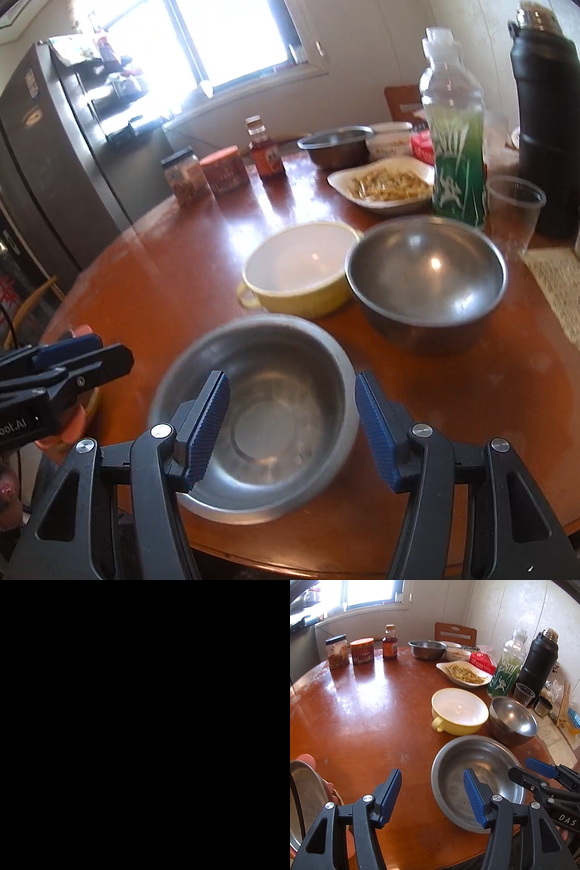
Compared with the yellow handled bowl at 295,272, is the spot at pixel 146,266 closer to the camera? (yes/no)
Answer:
no
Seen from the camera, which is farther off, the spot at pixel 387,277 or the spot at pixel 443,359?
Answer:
the spot at pixel 387,277
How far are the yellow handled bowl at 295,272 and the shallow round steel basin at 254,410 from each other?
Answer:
15.2 cm
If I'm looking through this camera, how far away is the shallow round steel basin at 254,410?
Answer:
19.7 cm
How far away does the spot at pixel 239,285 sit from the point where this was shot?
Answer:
32.6 cm
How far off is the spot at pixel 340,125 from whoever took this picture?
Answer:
121.3 cm
